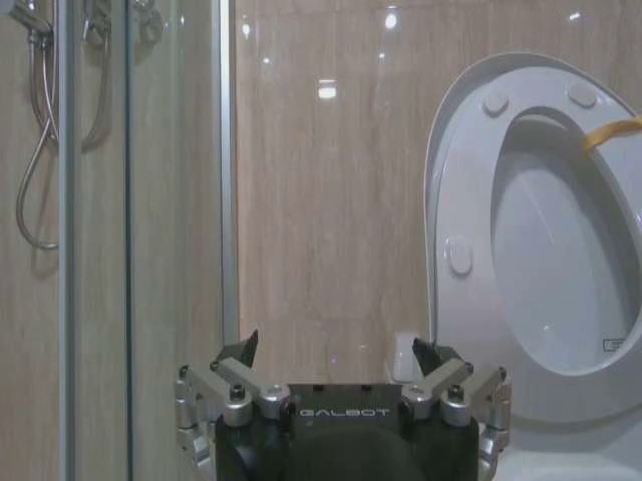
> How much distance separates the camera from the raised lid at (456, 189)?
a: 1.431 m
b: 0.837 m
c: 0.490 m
c: 0.490 m
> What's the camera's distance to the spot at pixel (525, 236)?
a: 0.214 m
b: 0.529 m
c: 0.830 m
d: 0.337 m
b: 0.529 m
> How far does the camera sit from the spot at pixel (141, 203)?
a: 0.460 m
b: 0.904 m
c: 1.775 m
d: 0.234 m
a: 0.460 m
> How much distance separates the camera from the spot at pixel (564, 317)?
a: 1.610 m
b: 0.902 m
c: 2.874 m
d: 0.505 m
d: 0.505 m
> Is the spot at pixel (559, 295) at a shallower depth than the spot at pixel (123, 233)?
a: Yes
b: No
b: No
